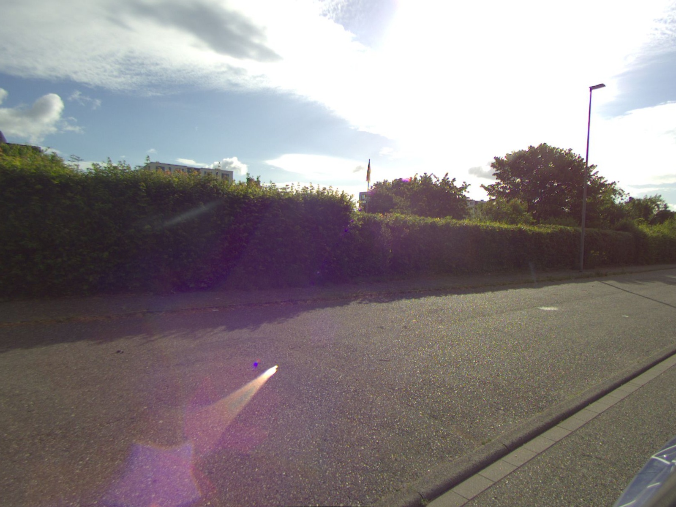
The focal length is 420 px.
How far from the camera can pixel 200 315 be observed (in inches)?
261

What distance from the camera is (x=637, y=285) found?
49.7 feet

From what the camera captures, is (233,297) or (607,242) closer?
(233,297)

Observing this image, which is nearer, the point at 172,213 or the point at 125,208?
the point at 125,208

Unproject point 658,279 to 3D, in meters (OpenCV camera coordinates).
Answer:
(13.55, 1.03, 18.09)

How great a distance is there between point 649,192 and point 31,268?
168 ft

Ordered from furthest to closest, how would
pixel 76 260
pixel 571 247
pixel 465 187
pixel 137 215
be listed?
pixel 465 187, pixel 571 247, pixel 137 215, pixel 76 260

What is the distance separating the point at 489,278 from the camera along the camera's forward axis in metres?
14.0

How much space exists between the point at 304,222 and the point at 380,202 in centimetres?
3676

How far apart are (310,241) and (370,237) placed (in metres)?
2.16

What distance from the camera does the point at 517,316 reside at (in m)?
8.11

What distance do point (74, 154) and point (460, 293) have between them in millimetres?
8942

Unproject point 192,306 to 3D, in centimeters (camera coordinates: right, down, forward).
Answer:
(-245, 87, 704)

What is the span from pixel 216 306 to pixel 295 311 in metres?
1.38

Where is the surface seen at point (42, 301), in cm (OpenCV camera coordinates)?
(-473, 74, 662)

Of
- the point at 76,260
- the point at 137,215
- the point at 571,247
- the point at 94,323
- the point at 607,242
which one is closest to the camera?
the point at 94,323

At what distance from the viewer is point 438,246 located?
14.4m

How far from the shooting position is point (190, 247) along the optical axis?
27.9 feet

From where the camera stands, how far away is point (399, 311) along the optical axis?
25.9 feet

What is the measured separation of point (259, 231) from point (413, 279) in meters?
5.09

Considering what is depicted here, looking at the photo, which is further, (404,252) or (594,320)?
(404,252)

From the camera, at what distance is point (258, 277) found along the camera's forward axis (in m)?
9.50

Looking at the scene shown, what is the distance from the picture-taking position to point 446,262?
1434 centimetres
